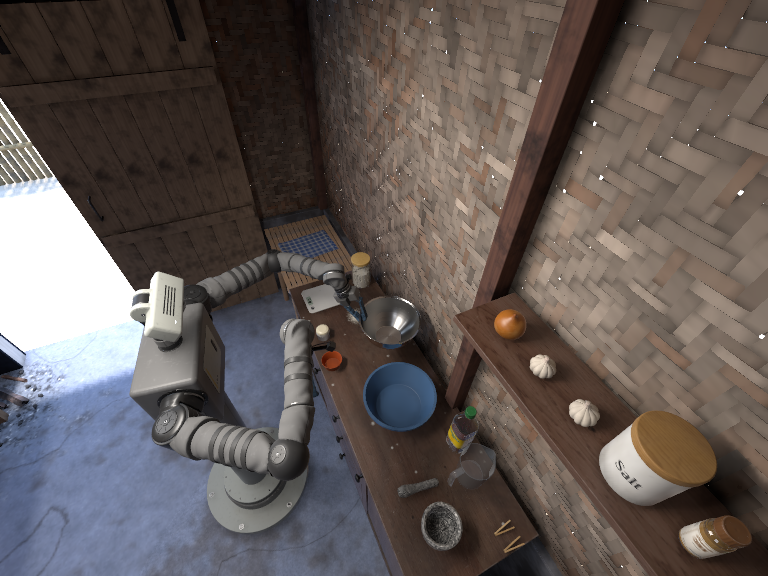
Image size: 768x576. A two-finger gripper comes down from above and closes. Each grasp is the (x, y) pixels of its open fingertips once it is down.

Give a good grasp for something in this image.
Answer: [[703, 511], [738, 560]]

